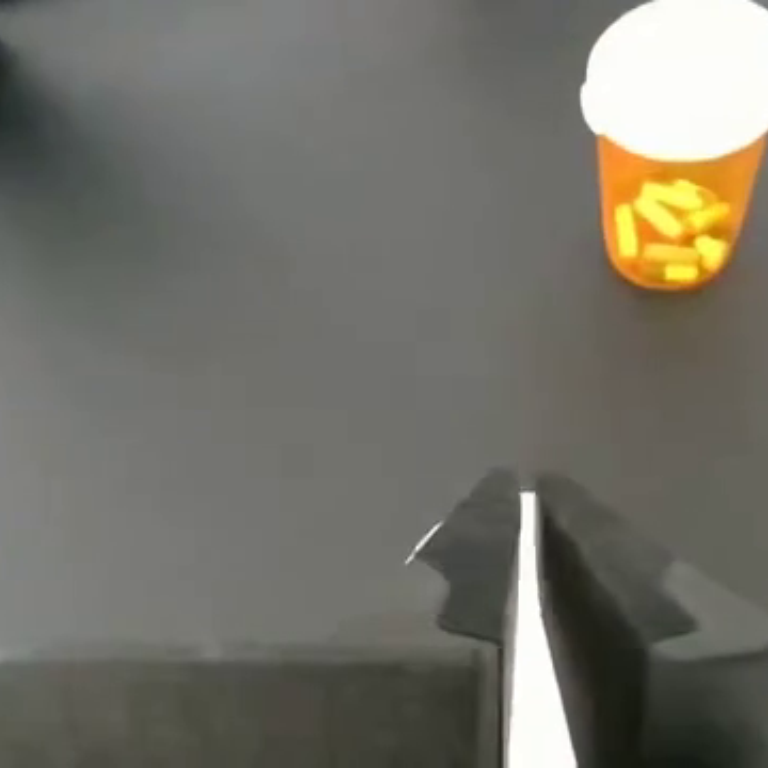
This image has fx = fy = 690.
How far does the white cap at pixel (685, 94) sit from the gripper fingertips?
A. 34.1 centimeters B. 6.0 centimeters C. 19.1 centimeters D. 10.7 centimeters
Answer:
D. 10.7 centimeters
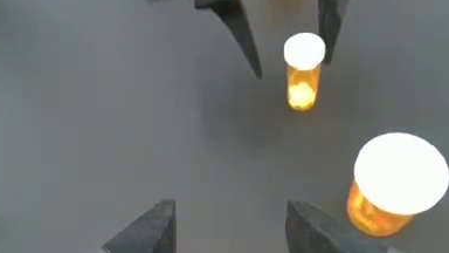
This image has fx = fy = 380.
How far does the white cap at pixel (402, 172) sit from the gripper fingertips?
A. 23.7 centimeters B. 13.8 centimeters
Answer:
B. 13.8 centimeters
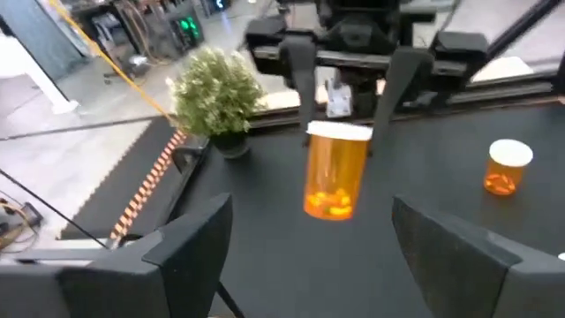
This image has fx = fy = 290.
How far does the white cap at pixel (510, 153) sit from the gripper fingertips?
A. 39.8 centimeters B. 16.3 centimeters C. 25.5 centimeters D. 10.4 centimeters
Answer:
A. 39.8 centimeters
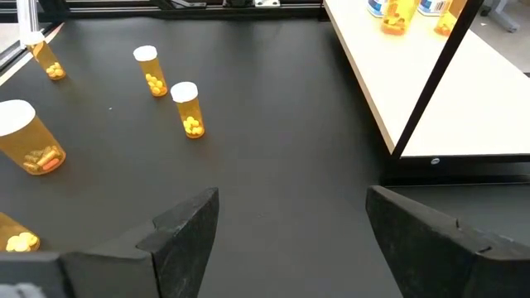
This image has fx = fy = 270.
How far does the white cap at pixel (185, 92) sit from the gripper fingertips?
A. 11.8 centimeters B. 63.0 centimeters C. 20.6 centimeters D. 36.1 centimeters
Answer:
C. 20.6 centimeters
